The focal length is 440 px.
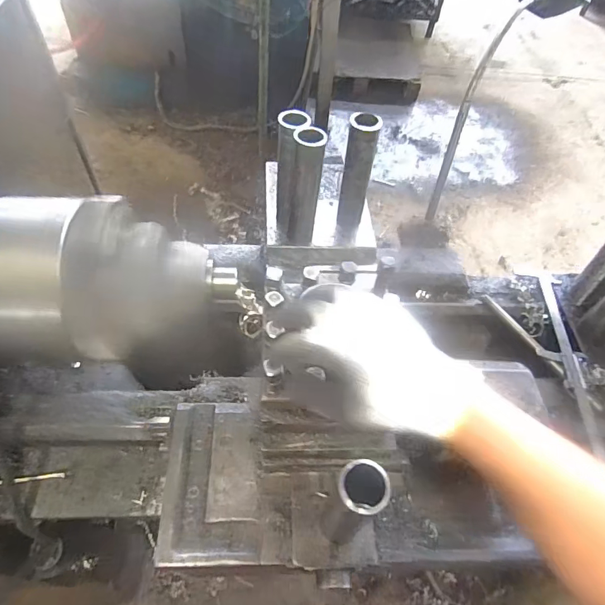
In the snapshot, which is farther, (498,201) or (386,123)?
(386,123)

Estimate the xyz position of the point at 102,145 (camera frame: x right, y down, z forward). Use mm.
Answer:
(-997, -782, 2211)

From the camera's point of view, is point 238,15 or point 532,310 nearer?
point 532,310

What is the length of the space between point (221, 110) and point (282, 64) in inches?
17.07

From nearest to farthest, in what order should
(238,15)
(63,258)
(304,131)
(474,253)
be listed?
(63,258) → (304,131) → (238,15) → (474,253)

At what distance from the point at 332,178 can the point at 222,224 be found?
121.1 centimetres

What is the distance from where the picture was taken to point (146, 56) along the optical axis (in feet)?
7.086

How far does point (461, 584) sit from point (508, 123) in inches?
92.91

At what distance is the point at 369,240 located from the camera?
30.05 inches

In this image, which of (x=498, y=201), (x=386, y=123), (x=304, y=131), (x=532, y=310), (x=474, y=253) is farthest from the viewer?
(x=386, y=123)

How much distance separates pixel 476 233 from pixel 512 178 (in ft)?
1.688

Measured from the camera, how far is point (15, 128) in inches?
28.99

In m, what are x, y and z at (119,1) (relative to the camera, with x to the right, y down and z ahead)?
(-0.835, -1.376, 2.023)

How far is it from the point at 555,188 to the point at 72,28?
2.468m

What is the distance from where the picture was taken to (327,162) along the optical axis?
2.921 ft

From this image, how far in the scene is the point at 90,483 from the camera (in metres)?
0.645

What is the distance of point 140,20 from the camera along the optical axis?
208.0cm

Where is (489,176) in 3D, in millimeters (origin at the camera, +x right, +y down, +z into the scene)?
(978, -660, 2312)

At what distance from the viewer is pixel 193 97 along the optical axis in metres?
2.289

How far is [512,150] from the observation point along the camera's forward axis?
8.022ft

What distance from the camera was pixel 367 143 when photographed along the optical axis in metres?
0.634

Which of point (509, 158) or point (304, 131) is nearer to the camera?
point (304, 131)

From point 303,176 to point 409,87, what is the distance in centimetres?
237.0
